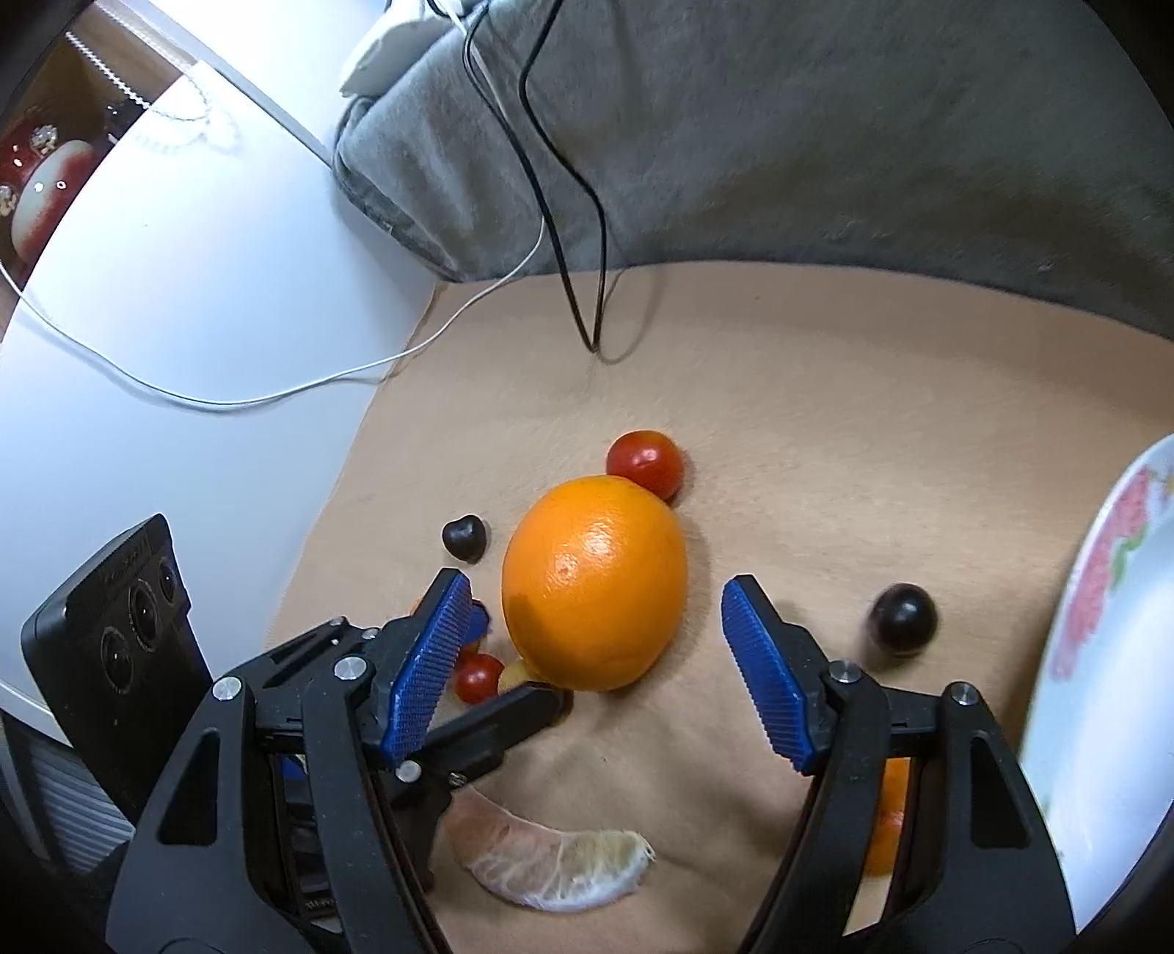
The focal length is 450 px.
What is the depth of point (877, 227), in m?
0.152
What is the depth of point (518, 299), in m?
0.326
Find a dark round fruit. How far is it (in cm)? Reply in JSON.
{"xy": [902, 621], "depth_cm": 10.1}
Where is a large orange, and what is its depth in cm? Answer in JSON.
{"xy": [593, 571], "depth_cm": 12.7}
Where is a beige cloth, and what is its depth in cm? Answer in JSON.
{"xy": [870, 428], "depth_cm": 14.7}
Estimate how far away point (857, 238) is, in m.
0.165
